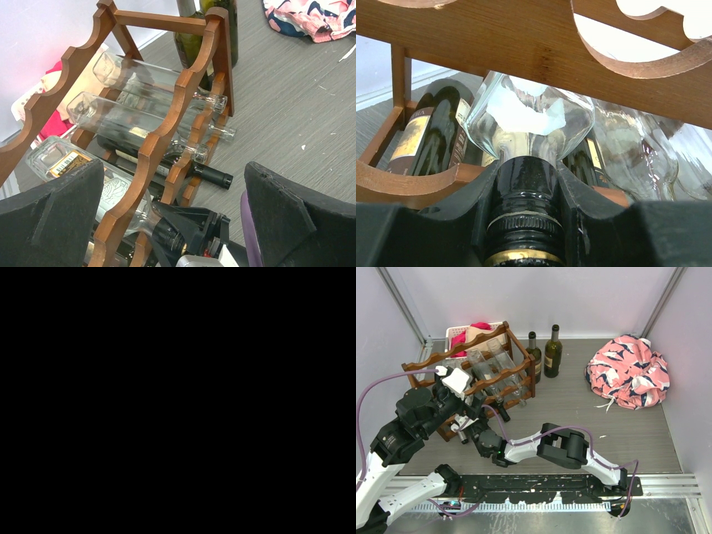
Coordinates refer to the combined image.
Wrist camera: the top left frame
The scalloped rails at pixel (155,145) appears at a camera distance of 0.267 m.
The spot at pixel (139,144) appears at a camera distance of 0.397 m.
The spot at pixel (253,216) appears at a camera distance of 0.128 m.
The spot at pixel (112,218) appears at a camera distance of 0.238 m.
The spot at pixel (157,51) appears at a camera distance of 0.705 m.
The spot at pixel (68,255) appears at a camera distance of 0.099 m.
